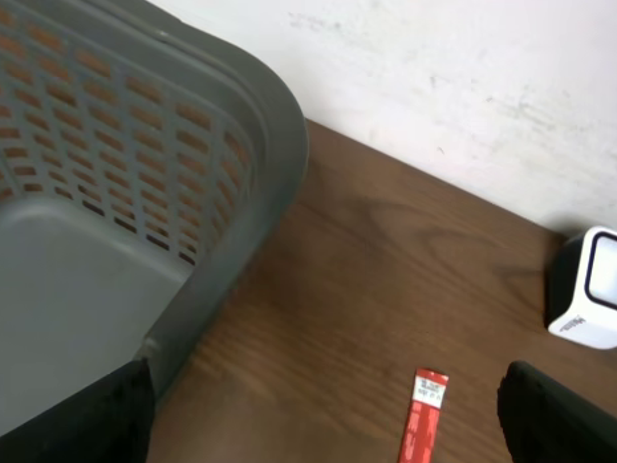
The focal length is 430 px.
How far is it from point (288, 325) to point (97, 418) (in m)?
0.39

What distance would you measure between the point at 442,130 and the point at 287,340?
317 millimetres

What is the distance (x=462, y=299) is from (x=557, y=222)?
0.20 metres

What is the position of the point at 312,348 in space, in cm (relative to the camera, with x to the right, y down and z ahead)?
(0.4, 12.1, 44.7)

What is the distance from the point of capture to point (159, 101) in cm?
27.3

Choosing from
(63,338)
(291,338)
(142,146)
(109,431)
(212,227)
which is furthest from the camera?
(291,338)

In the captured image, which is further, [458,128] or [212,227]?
[458,128]

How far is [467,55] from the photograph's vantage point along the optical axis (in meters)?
0.45

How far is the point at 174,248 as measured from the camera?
0.42 m

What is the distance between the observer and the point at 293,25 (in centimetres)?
50.0

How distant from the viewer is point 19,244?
16.45 inches

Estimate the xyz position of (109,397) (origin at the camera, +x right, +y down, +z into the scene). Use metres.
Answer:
(-0.035, 0.030, 0.078)

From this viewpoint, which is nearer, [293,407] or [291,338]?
[293,407]

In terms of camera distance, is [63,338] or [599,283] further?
[599,283]

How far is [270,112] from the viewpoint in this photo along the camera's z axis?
0.22m

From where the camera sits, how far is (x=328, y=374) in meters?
0.44

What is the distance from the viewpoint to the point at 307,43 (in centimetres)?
51.2

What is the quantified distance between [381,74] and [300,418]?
388mm

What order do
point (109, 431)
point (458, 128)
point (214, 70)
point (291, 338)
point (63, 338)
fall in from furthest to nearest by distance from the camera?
point (458, 128) → point (291, 338) → point (63, 338) → point (214, 70) → point (109, 431)

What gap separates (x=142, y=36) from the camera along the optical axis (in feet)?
0.79

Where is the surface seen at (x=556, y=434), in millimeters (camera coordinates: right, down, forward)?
(43, 35, 72)

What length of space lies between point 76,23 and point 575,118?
47.0 cm

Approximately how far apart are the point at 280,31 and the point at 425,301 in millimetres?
363
